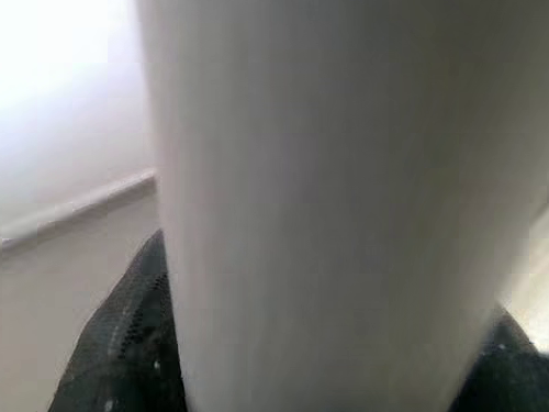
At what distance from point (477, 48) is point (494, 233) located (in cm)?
2.4

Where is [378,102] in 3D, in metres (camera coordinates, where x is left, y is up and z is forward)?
(-0.010, 0.010, 0.044)

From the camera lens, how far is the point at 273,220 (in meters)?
0.051

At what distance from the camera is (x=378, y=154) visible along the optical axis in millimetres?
47

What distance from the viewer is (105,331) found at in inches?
2.43

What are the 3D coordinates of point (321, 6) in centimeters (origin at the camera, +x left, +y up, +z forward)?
(-0.4, 1.8, 4.1)

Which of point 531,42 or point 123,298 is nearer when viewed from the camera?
point 531,42

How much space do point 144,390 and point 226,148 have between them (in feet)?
0.110

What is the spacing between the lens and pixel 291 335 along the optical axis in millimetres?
59

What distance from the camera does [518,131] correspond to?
0.161 feet

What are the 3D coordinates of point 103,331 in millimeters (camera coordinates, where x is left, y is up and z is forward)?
(24, -17, 62)

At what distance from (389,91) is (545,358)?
4.8 centimetres

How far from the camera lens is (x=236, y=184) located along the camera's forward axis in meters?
0.051

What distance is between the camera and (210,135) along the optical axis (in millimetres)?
49

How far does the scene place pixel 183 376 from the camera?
2.44 inches

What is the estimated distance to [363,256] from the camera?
0.173 ft

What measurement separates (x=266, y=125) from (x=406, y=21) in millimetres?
17

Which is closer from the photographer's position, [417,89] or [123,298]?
[417,89]

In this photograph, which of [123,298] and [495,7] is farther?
[123,298]
